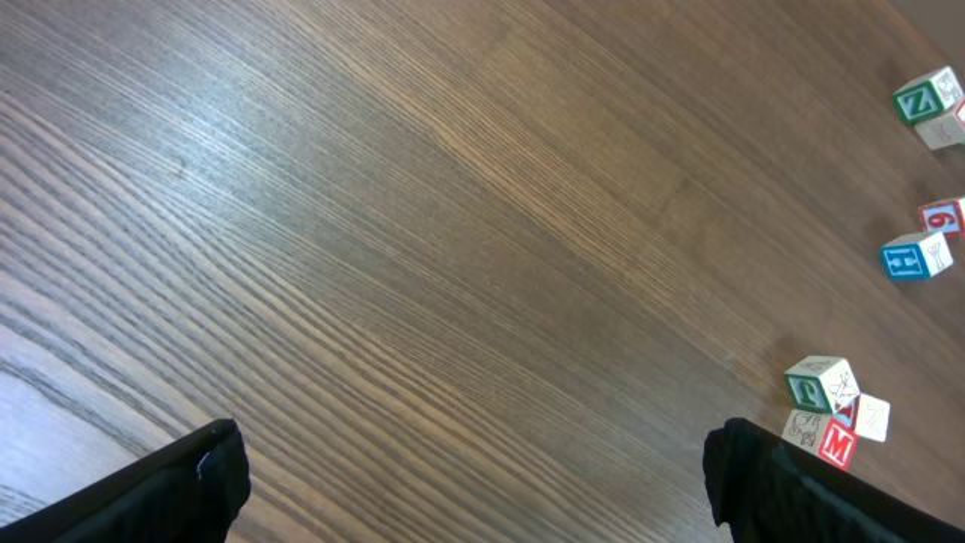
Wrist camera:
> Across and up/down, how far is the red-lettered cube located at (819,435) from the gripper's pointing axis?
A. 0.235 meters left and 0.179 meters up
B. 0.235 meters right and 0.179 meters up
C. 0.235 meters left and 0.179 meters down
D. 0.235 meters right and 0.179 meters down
D.
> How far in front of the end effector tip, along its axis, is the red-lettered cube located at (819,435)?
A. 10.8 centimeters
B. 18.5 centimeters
B.
